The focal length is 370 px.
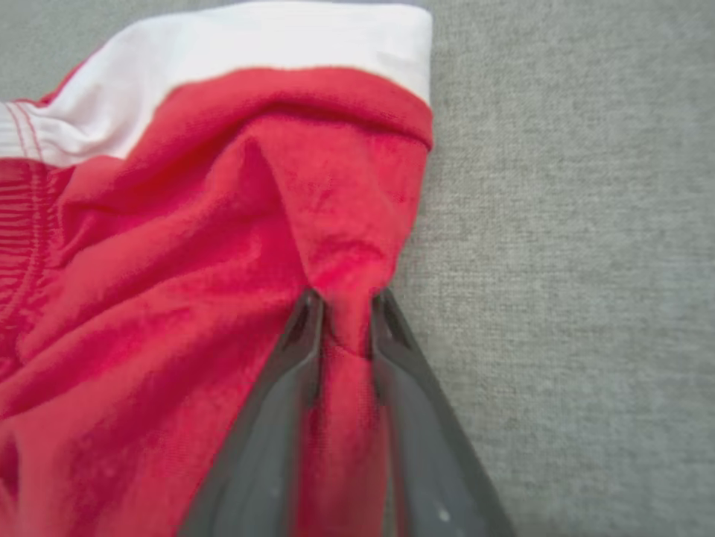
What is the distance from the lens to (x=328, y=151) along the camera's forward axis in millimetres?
93

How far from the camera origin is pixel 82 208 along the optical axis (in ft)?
0.359

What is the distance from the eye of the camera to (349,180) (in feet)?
0.307

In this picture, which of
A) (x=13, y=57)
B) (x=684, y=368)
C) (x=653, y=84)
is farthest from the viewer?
(x=13, y=57)

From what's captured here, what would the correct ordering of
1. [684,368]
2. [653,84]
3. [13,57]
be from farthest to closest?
[13,57], [653,84], [684,368]

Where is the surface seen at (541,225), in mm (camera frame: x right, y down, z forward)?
(48, -11, 99)

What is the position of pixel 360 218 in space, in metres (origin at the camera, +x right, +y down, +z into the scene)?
(0.001, -0.012, 0.093)

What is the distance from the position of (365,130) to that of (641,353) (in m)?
0.085

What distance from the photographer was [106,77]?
10.1cm

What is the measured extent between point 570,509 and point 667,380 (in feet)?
0.118

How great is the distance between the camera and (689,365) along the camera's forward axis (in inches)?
3.32

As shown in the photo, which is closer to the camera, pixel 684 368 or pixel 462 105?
pixel 684 368

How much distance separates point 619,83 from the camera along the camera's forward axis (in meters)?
0.106

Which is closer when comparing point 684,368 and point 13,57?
point 684,368

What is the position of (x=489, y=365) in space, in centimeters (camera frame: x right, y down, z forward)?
(3.2, 2.4, 9.2)

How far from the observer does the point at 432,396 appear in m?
0.067

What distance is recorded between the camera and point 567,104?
10.8 cm

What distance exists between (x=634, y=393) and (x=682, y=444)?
1.3cm

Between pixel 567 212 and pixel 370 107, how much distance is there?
0.189 feet

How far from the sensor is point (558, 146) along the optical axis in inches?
4.11

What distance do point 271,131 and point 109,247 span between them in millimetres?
62

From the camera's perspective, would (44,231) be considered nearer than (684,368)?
No

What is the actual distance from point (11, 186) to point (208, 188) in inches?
2.61
